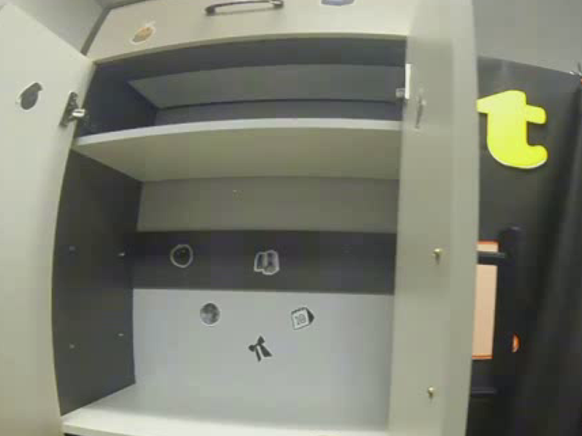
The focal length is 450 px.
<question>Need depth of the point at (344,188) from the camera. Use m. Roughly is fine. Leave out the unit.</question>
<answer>0.79</answer>
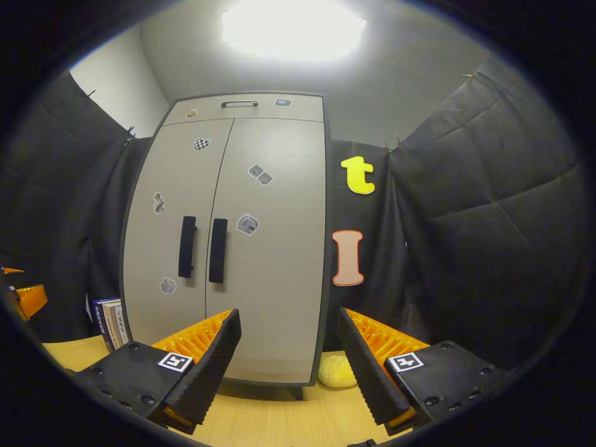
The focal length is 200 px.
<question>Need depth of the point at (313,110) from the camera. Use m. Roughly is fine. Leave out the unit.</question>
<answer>0.50</answer>
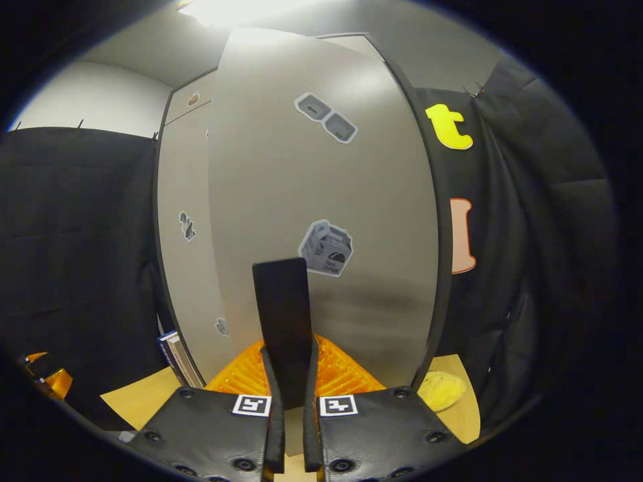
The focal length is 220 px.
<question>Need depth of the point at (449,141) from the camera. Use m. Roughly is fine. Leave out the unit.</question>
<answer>0.71</answer>
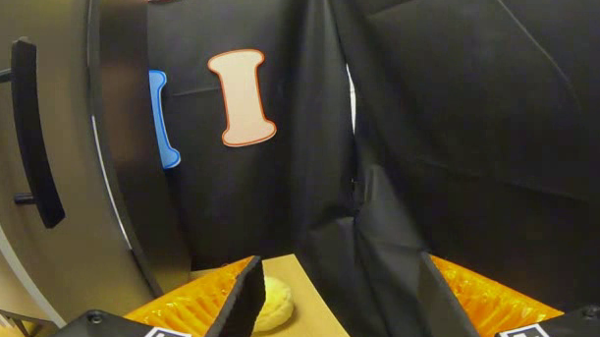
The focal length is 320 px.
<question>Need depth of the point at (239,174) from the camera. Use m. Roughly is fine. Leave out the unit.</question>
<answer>0.99</answer>
